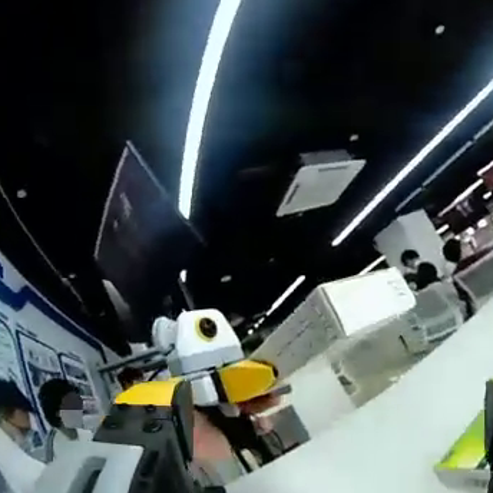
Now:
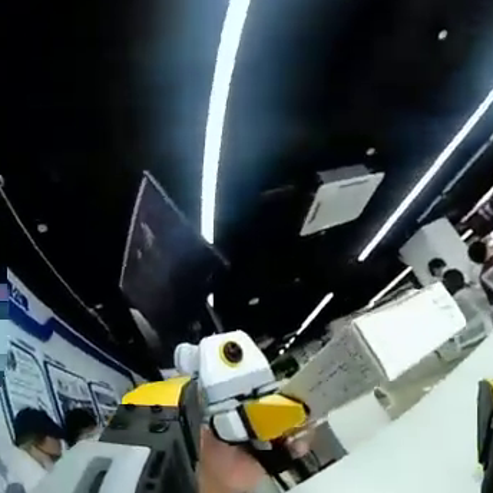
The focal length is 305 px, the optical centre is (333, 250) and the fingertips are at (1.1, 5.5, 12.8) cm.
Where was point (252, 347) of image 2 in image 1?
[225, 324]
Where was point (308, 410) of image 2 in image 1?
[277, 372]
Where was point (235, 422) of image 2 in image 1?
[208, 386]
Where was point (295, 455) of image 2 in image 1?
[260, 431]
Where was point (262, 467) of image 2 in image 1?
[227, 441]
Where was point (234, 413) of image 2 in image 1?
[207, 378]
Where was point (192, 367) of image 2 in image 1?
[169, 340]
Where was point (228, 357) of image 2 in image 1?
[204, 332]
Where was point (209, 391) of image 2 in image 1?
[184, 362]
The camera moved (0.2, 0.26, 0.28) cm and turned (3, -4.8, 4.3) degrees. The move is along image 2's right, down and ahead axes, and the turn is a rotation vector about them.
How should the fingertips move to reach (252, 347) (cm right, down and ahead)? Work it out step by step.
Same point in image 1: (225, 324)
Lens distortion: small
Corrected for the turn = (225, 324) rotated by (-3, 4.8, -4.3) degrees = (258, 346)
Parallax in x = 258 − 252 = 6 px, too small to triangulate
Depth ≈ 28.2 cm
Right of the camera ≈ -7.9 cm
Down from the camera ≈ 9.6 cm
Offset = (right, down, depth) − fingertips = (-7.9, 9.6, 28.2) − (1.1, 5.5, 12.8) = (-9.0, 4.1, 15.4) cm
Between the fingers? no
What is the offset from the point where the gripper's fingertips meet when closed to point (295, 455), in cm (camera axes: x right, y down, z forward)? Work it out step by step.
Same point in image 1: (260, 431)
Lens distortion: too large to triangulate
Depth ≈ 23.5 cm
Right of the camera ≈ -3.5 cm
Down from the camera ≈ 19.0 cm
Offset = (right, down, depth) − fingertips = (-3.5, 19.0, 23.5) − (1.1, 5.5, 12.8) = (-4.6, 13.5, 10.7) cm
Between the fingers? no
